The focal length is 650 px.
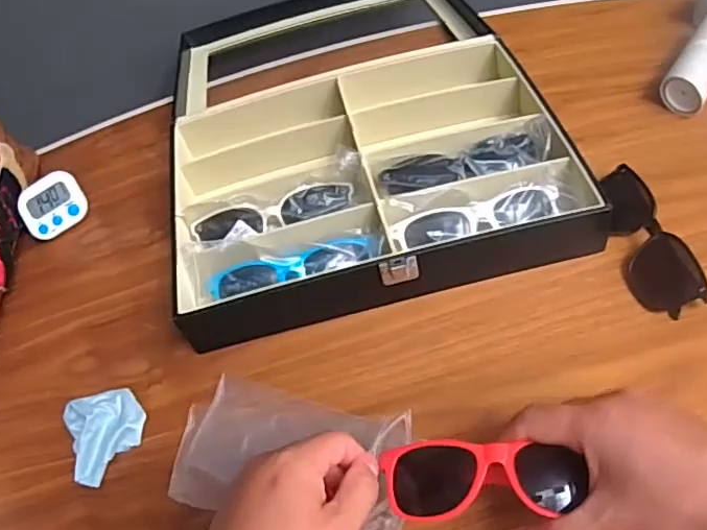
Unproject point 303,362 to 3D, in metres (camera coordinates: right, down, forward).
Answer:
(-0.036, 0.071, 0.465)

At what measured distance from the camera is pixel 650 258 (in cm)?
46.8

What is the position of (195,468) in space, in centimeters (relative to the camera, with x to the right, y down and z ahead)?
(-10.9, 14.0, 42.1)

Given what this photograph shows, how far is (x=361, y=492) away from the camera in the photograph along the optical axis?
32.5cm

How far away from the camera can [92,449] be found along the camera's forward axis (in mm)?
439

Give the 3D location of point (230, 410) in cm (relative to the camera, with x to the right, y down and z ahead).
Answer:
(-8.7, 10.3, 44.5)

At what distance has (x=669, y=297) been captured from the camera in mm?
444

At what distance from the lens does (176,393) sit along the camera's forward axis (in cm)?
46.7

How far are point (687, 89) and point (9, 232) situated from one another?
674mm

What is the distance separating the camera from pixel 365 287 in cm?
68.4

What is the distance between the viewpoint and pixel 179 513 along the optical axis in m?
0.411

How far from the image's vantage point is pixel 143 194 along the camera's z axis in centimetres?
61.6

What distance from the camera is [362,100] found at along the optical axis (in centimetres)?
60.7
